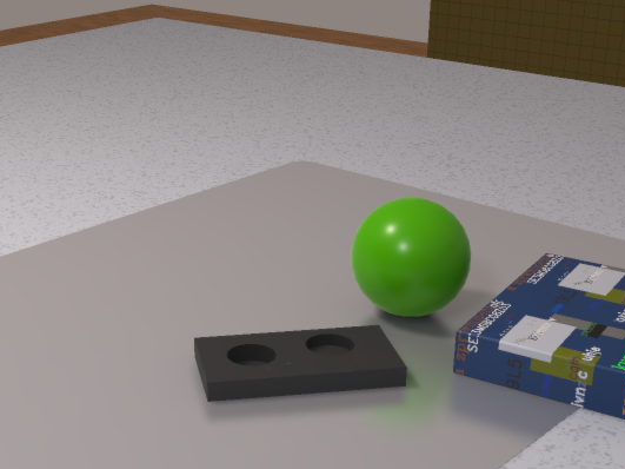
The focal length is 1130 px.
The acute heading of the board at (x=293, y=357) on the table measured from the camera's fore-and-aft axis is 77°.
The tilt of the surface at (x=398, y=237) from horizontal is 51°.
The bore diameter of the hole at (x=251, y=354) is 2 centimetres.
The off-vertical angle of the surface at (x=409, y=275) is 3°.
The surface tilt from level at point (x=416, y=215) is 25°.
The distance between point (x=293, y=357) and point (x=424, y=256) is 8 centimetres.
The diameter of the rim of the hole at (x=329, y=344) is 2 centimetres.
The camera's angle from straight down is 70°.
